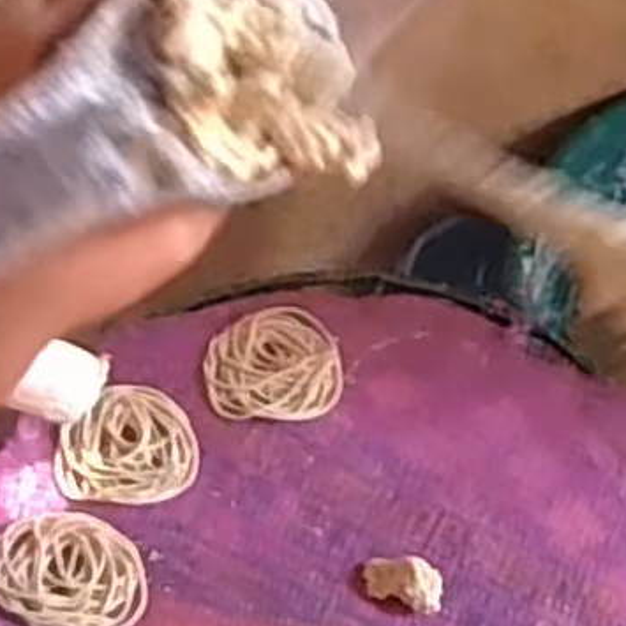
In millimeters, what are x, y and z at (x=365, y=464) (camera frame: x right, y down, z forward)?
(27, 79, 619)

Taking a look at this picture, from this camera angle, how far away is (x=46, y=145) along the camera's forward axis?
11.32 inches

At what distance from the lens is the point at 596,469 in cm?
61.6

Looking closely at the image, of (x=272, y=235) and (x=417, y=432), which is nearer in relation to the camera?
(x=417, y=432)

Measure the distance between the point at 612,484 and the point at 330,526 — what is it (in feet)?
0.482

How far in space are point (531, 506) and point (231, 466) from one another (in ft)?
0.509

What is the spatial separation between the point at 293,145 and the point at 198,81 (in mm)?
38

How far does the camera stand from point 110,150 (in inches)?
11.93

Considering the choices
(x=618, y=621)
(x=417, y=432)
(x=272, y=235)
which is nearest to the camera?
(x=618, y=621)

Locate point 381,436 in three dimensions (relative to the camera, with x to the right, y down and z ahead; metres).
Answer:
(0.036, 0.065, 0.631)

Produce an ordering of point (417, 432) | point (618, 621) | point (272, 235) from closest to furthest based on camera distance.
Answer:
1. point (618, 621)
2. point (417, 432)
3. point (272, 235)

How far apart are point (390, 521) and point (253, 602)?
0.267ft

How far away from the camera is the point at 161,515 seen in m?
0.599

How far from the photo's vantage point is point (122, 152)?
305 millimetres

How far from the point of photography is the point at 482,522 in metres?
0.599

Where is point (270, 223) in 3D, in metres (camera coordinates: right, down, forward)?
(-0.029, -0.061, 0.853)

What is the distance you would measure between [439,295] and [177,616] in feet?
0.781

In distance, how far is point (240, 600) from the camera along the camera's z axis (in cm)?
57.0

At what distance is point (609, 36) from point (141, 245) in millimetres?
617

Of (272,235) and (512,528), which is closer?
(512,528)

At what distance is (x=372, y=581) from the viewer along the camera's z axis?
57.3 centimetres

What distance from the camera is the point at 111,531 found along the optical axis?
0.586 meters
